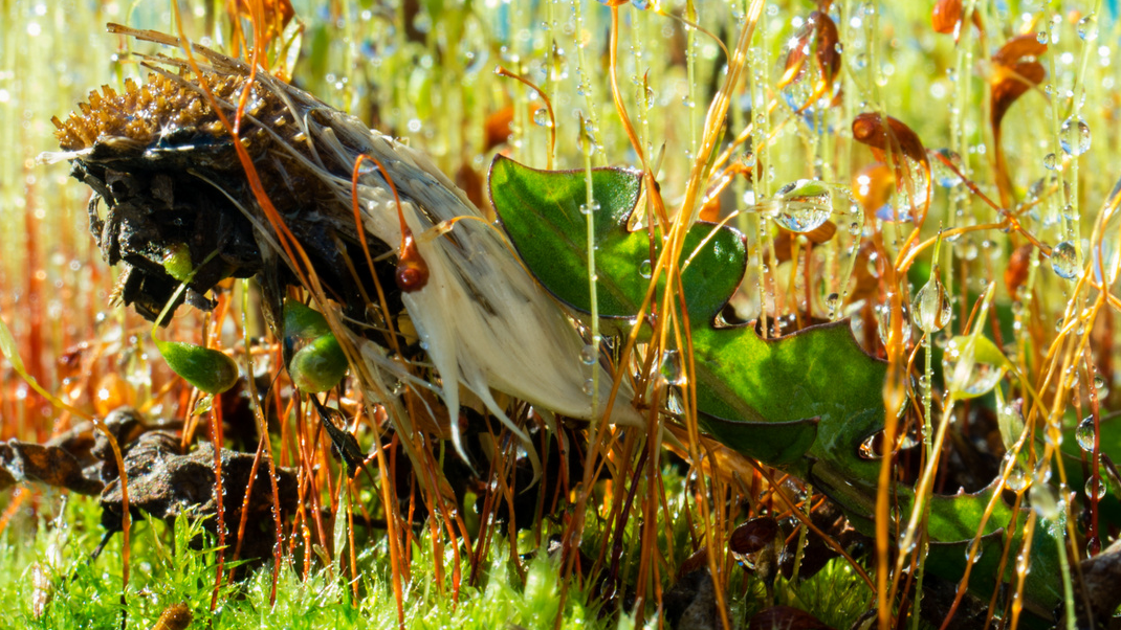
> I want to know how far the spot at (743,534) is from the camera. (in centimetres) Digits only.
5.7
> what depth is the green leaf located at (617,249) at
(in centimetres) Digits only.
5.4
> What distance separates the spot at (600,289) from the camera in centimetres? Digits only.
5.4
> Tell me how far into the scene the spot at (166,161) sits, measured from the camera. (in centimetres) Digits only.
4.9
